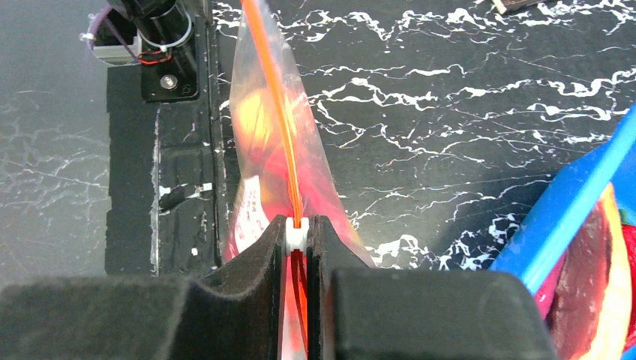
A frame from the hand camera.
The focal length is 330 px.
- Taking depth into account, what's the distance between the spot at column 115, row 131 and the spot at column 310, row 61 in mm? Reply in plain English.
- It's about 258 mm.
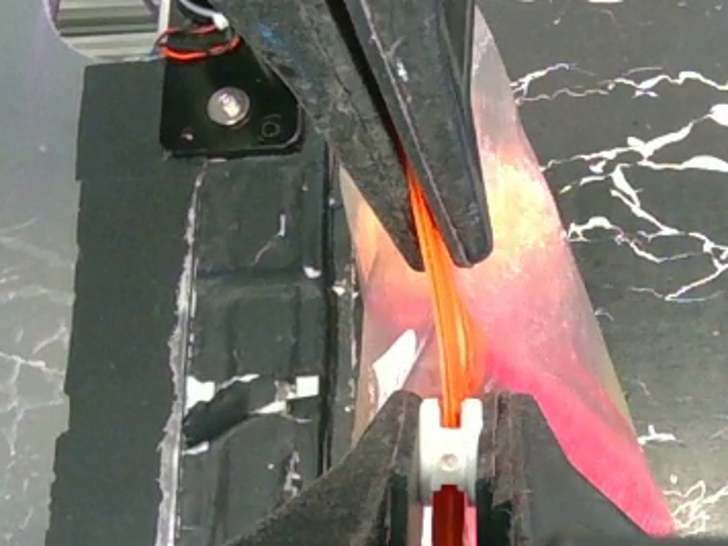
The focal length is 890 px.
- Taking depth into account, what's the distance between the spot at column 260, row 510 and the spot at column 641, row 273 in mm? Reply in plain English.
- It's about 198 mm.
